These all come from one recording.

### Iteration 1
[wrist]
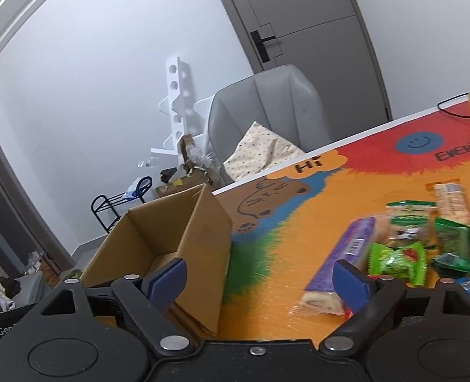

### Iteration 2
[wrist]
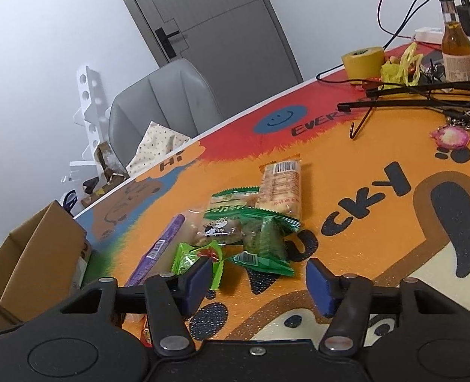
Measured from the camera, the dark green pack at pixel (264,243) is 20.6 centimetres away.
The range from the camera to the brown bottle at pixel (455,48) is 25.9 centimetres.

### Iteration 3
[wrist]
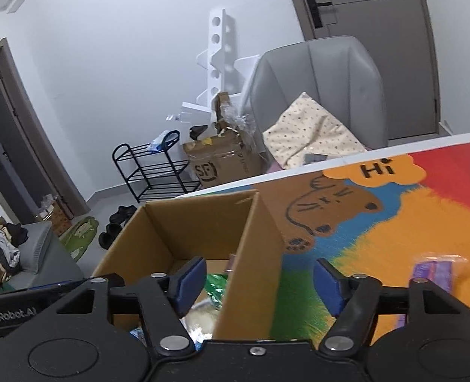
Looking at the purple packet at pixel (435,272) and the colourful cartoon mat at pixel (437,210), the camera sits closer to the purple packet.

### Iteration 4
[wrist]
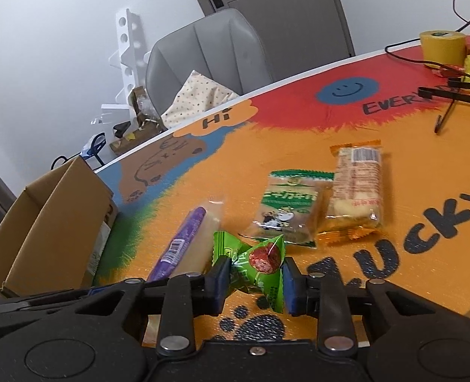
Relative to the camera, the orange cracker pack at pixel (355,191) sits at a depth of 19.5 centimetres.
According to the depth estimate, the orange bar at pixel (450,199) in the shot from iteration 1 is 25.0 centimetres from the camera.

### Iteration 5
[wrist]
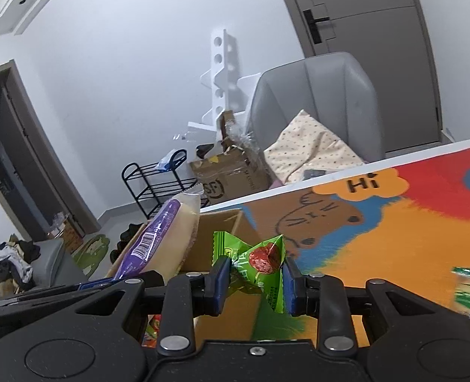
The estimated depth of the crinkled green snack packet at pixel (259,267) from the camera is 12.7 centimetres.
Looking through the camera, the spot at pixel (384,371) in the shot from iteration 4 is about 4.2 centimetres away.
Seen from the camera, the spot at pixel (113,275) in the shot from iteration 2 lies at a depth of 32.2 centimetres.
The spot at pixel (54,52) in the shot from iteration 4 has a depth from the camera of 159.2 centimetres.
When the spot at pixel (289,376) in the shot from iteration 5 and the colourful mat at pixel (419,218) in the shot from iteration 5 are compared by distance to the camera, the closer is the spot at pixel (289,376) in the shot from iteration 5.
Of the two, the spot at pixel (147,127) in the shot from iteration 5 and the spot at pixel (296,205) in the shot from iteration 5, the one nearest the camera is the spot at pixel (296,205) in the shot from iteration 5.
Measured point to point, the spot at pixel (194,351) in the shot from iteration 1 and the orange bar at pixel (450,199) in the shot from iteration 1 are 32.1 centimetres apart.
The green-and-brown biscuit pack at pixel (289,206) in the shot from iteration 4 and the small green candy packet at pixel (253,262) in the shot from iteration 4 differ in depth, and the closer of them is the small green candy packet.
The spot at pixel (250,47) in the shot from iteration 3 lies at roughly 167.1 centimetres from the camera.
